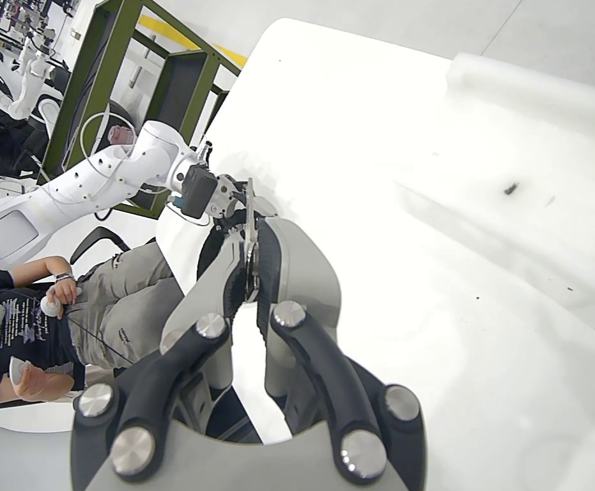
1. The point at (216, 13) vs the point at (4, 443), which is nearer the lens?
the point at (4, 443)
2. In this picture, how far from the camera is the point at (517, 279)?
roughly 346 millimeters
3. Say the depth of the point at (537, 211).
roughly 333 millimeters
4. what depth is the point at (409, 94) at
roughly 448 millimeters
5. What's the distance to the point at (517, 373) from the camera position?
roughly 331 millimeters
